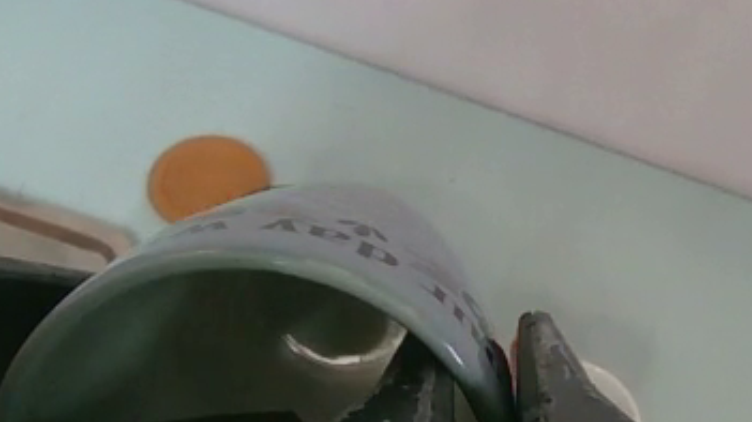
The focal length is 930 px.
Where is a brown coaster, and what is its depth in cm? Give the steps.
Pixel: (208, 168)
Opposite edges: (148, 191), (255, 153)
Size in the image = √((255 − 148)² + (191 − 153)²) = 114 px
True size ≈ 8.6 cm
Distance from the camera = focal length × true size / size in the image = 930 × 8.6 / 114 = 70.2 cm
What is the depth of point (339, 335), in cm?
16.4
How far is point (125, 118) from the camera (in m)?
0.74
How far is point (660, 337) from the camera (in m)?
0.70
